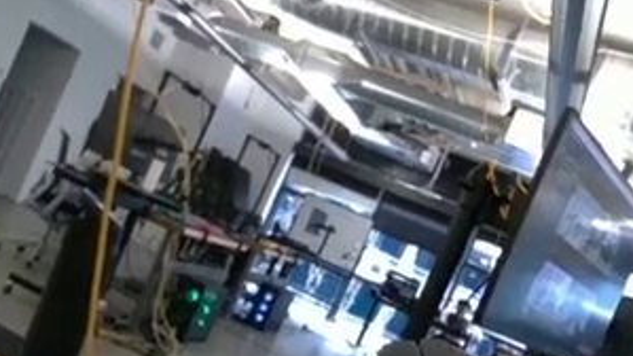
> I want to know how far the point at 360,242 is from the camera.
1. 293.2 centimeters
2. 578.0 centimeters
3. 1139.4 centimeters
2
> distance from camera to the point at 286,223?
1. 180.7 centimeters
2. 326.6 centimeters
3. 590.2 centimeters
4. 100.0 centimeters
3
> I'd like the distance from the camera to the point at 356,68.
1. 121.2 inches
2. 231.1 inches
2
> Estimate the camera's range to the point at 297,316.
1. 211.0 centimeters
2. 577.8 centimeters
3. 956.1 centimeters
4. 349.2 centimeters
2
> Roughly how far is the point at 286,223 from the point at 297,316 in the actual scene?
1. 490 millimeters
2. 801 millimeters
2
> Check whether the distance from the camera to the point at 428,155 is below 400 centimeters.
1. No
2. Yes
1
